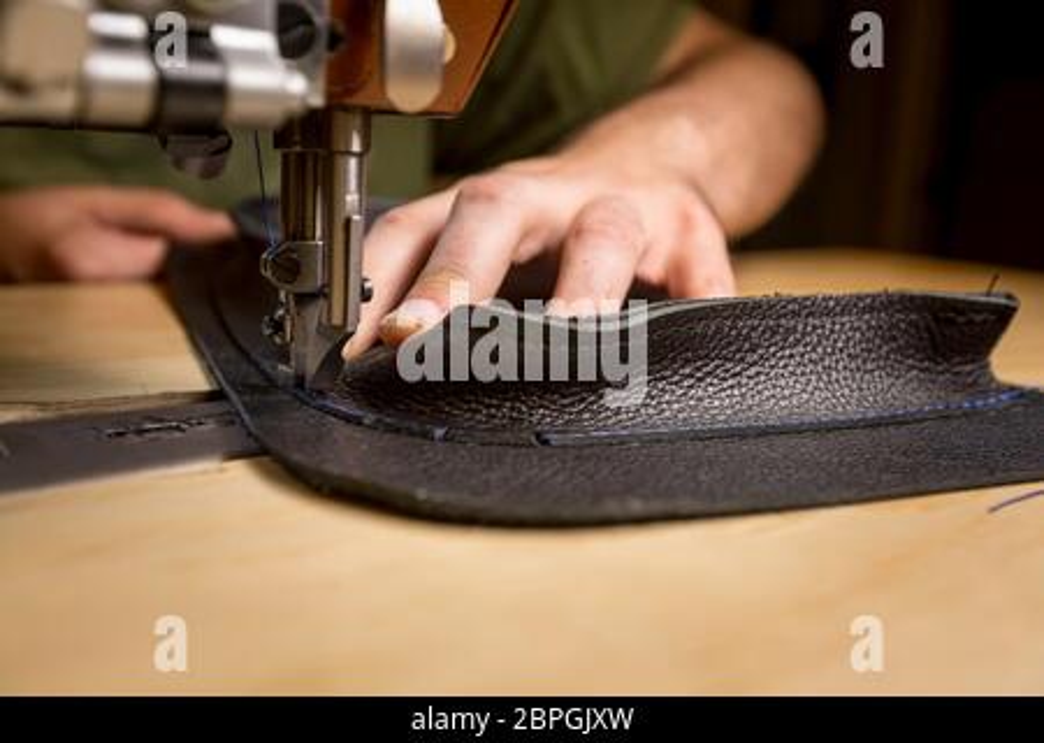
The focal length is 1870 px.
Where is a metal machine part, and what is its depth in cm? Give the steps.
Position in the image: (319, 242)
Edge pixels: (309, 386), (330, 110)
Span in the image = √((330 − 309)² + (386 − 110)²) = 277 px
True span ≈ 7.0 cm
Distance from the camera = focal length × true span ÷ span in the image = 1870 × 7.0 ÷ 277 = 47.3 cm
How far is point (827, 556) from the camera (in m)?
0.41
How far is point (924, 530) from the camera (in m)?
0.43
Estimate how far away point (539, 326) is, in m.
0.46
